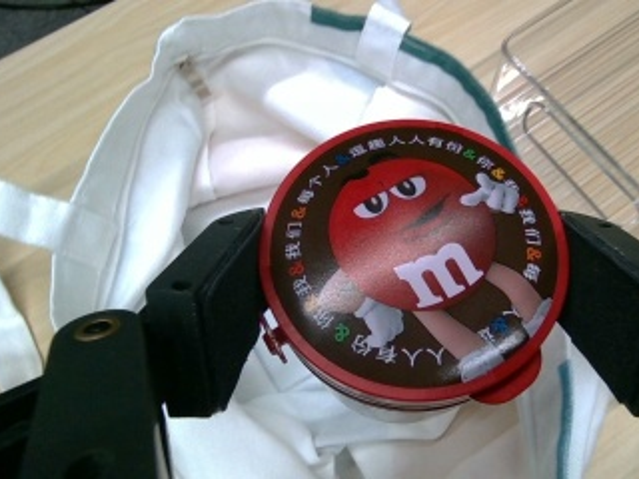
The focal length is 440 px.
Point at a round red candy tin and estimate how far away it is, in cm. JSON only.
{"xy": [414, 268], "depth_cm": 8.6}
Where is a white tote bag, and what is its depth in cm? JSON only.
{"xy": [282, 72], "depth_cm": 27.3}
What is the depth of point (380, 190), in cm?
9.4
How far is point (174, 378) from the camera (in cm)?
7.0
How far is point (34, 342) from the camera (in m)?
0.279
